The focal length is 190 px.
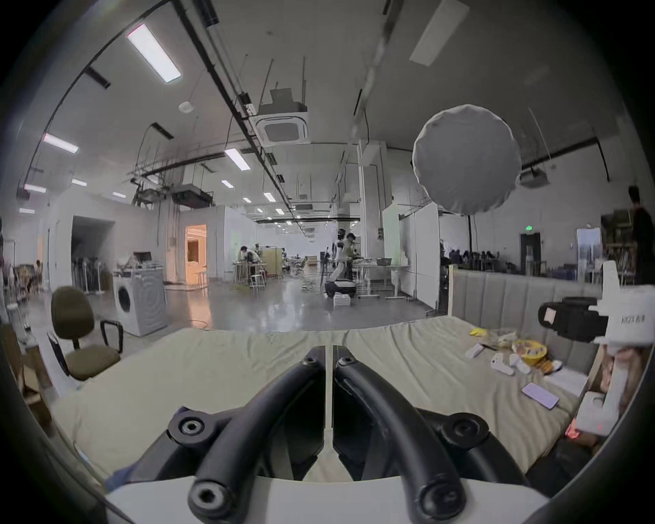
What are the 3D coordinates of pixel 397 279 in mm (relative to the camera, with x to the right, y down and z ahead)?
(1686, 409, 4486)

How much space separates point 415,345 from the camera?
2.868ft

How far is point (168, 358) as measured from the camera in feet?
2.138

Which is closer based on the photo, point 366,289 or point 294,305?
point 294,305

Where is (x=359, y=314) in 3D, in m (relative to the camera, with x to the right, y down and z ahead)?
(0.513, 0.844, 3.074)

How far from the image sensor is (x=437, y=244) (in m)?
2.701

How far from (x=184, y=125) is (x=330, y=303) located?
22.033ft

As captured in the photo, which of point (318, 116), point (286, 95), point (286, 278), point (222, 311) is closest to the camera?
point (222, 311)

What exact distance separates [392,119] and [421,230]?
398.6cm

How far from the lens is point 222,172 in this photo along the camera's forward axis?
6704 millimetres

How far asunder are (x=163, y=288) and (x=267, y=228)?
19.350 ft

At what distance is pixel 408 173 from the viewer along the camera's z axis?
669.3cm

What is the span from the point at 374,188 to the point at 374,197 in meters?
0.312

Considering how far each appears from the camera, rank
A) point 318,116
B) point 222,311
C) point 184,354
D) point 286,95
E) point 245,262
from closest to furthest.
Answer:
point 184,354 → point 222,311 → point 286,95 → point 318,116 → point 245,262

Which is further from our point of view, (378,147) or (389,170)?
(389,170)

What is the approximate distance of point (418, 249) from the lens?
11.411 feet

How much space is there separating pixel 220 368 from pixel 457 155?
179.0cm

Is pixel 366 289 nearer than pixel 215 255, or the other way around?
pixel 366 289

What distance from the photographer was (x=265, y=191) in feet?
24.840

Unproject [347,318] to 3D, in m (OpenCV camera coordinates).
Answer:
(0.296, 0.861, 2.910)

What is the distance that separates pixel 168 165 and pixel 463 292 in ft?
22.161

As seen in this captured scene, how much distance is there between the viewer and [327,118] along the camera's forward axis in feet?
15.952

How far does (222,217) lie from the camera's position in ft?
21.074
